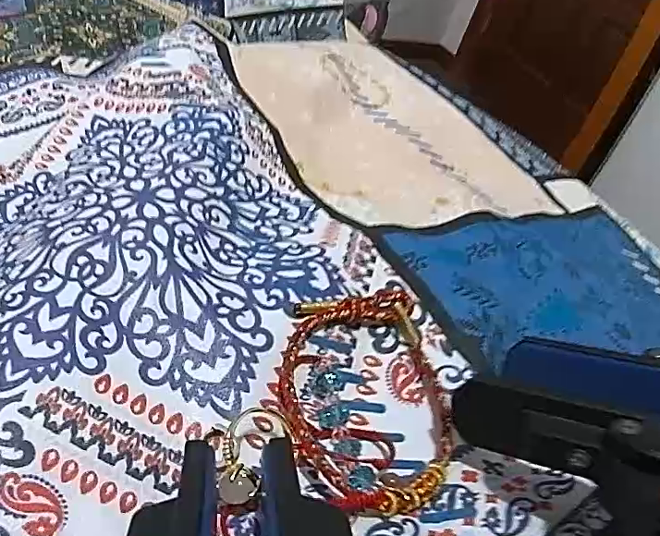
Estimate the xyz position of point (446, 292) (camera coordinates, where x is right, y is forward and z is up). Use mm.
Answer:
(40, 193, -8)

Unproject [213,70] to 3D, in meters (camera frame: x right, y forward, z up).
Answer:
(-0.054, 0.259, 0.096)

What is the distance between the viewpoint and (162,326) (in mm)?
145

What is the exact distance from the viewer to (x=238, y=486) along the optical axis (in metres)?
0.12

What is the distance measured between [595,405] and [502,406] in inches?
0.94

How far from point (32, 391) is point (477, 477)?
0.377 ft

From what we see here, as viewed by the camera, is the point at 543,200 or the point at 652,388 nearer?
the point at 652,388

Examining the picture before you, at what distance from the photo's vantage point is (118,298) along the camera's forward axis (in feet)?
0.48

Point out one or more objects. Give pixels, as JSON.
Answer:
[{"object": "small pendant", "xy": [252, 451]}]

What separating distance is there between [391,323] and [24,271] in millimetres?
111

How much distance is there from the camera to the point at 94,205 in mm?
165

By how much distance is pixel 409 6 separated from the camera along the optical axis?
200.9 cm

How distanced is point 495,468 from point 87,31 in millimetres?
402

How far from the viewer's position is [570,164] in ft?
4.07

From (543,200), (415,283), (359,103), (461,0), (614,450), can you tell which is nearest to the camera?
(614,450)

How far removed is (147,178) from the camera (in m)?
0.18

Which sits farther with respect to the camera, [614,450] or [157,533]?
[614,450]

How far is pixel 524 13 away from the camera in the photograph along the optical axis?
72.94 inches
